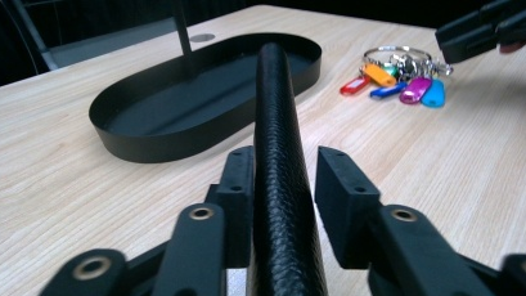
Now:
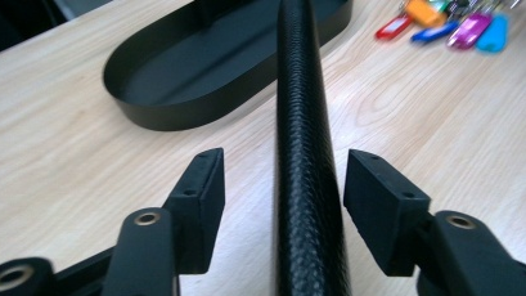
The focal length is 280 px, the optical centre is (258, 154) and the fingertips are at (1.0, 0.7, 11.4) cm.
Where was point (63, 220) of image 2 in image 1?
[26, 246]
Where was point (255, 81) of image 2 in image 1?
[235, 121]
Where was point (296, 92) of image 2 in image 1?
[272, 107]
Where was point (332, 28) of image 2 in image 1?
[304, 83]
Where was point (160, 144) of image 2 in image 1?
[139, 175]
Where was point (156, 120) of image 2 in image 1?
[138, 151]
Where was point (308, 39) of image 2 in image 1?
[282, 74]
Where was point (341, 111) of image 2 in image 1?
[312, 148]
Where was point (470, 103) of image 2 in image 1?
[421, 144]
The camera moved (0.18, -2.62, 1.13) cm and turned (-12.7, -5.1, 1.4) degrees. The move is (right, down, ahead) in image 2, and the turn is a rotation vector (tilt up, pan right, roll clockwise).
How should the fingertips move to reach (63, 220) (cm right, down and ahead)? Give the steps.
Same point in image 1: (26, 246)
Lens distortion: small
With the camera's turn undone = (26, 246) rotated by (12.7, 5.1, -1.4) degrees = (76, 182)
Shift in y = 182 - 220 = -38 px
Pixels from centre = 182 - 154 = 28 px
Depth = (focal length * move down - pixels from centre * move ahead) / shift = (280 * (-2.62) - 28 * 1.13) / (-38) = (-733.6 - 31.64) / (-38) = -765.24 / (-38) = 20.1 cm
Right of the camera = (x - centre x) * depth / focal length = (63 - 258) * 20.1 / 280 = -14.0 cm
Down from the camera = (y - centre y) * depth / focal length = (220 - 154) * 20.1 / 280 = 4.7 cm
From the fingertips = (right, down, depth) - fingertips = (-14.0, 4.7, 20.1) - (1.0, 0.7, 11.4) = (-15.0, 4.0, 8.7) cm
Between the fingers? no
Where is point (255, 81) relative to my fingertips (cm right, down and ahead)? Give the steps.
Same point in image 1: (235, 121)
Lens distortion: small
With the camera's turn undone = (235, 121) rotated by (12.7, 5.1, -1.4) degrees = (258, 56)
Shift in y = 56 - 81 = -25 px
Pixels from centre = 56 - 154 = -98 px
Depth = (focal length * move down - pixels from centre * move ahead) / shift = (280 * (-2.62) - (-98) * 1.13) / (-25) = (-733.6 - (-110.74)) / (-25) = -622.86 / (-25) = 24.9 cm
Right of the camera = (x - centre x) * depth / focal length = (255 - 258) * 24.9 / 280 = -0.3 cm
Down from the camera = (y - centre y) * depth / focal length = (81 - 154) * 24.9 / 280 = -6.5 cm
From the fingertips = (right, down, depth) - fingertips = (-0.3, -6.5, 24.9) - (1.0, 0.7, 11.4) = (-1.3, -7.2, 13.5) cm
Between the fingers? no
